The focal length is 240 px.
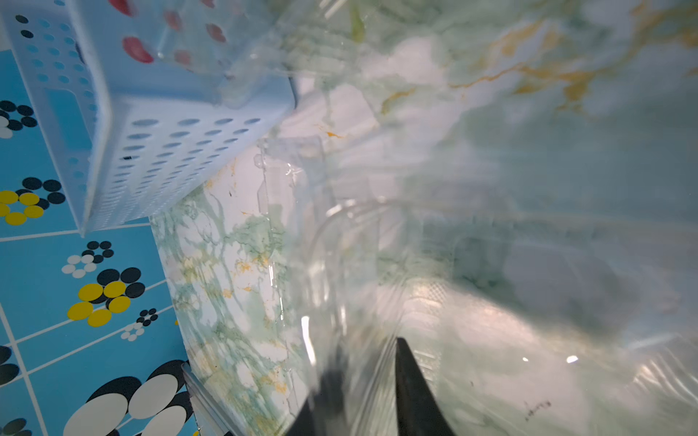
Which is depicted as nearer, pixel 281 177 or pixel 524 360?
pixel 524 360

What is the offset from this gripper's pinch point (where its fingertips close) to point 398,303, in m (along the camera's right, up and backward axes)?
(0.018, 0.008, -0.030)

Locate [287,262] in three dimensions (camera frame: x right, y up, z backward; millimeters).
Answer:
(-56, -34, -182)

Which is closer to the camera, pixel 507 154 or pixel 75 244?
pixel 507 154

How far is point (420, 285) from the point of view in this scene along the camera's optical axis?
0.393 feet

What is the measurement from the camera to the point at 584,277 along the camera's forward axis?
82mm

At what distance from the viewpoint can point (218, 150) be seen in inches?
6.43

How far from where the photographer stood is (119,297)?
0.450 metres

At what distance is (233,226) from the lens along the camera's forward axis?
0.744ft

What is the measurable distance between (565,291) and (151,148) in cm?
19.1

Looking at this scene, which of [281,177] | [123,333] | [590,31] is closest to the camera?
[590,31]

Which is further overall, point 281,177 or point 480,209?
point 281,177

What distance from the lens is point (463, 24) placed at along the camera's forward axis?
0.087 meters

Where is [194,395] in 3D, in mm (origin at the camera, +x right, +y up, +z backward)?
(-349, -352, -504)

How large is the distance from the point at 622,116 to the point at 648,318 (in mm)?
58

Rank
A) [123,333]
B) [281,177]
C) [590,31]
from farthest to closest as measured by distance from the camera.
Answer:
1. [123,333]
2. [281,177]
3. [590,31]

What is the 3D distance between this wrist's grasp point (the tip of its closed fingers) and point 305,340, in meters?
0.107

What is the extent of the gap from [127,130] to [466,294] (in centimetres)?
15.5

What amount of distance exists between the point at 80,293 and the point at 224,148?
0.492 meters

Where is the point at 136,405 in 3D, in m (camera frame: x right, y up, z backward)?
(-0.440, -0.348, -0.473)

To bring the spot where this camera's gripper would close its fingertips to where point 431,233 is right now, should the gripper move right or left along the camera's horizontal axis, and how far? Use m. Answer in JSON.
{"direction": "right", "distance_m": 0.031}

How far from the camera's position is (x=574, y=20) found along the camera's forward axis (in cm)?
7.1

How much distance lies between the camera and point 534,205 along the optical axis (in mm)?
86

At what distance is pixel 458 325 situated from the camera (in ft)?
0.370

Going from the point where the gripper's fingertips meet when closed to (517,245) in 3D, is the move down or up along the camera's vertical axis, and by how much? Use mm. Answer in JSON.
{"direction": "up", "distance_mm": 39}

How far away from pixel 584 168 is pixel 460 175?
0.037m

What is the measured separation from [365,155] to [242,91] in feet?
0.203
